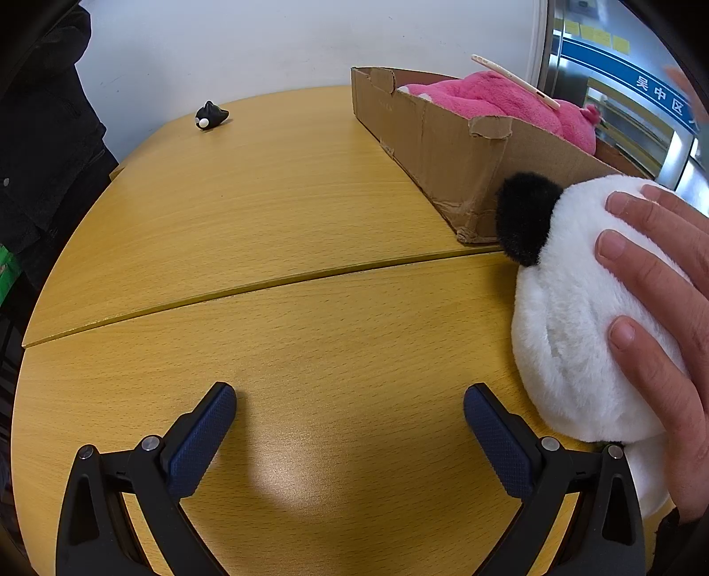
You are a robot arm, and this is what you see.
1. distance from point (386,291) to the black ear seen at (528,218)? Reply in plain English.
About 83 millimeters apart.
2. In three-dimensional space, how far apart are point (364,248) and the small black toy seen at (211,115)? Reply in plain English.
approx 455 millimeters
